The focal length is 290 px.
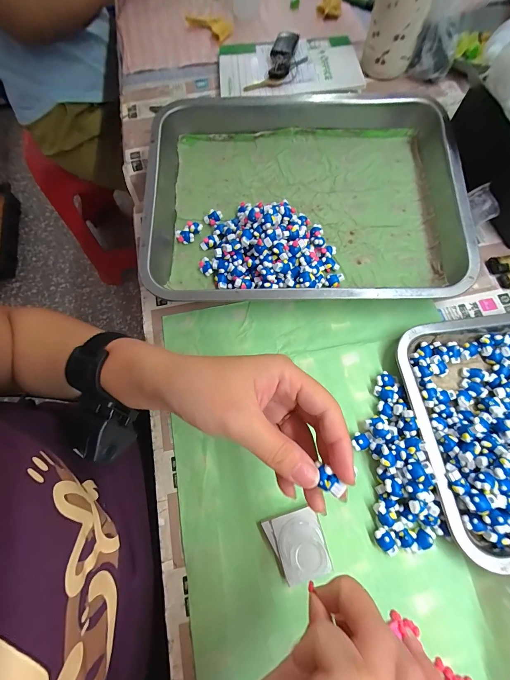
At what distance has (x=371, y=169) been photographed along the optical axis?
374 mm

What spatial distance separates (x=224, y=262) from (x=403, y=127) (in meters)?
0.29

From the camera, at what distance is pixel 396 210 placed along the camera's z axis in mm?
362

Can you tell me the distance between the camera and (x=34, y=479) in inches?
6.22

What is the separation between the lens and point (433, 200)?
1.125 feet

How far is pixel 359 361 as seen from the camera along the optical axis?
1.004ft

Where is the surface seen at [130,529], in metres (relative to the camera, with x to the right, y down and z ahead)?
(-0.112, 0.170, 0.264)

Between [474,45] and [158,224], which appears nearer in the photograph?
[158,224]

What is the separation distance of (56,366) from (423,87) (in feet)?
1.90

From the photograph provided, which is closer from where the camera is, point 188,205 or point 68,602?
point 68,602

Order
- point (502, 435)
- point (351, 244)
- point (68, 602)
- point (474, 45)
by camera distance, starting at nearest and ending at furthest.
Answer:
point (68, 602) → point (502, 435) → point (351, 244) → point (474, 45)

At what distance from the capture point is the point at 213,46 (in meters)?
0.47

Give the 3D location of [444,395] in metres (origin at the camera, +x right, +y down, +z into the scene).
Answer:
(0.184, 0.054, 0.284)

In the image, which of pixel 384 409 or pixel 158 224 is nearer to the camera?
pixel 384 409

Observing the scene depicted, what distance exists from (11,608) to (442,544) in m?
0.30

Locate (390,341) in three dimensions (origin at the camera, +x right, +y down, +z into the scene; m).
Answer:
(0.145, 0.001, 0.312)

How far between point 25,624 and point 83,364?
0.15 meters

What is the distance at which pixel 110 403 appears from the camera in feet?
0.76

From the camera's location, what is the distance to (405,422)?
0.27 m

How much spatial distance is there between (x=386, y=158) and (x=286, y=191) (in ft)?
0.45

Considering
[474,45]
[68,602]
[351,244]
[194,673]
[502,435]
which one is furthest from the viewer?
[474,45]

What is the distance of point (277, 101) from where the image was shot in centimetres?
36.8

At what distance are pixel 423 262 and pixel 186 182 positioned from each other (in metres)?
0.31
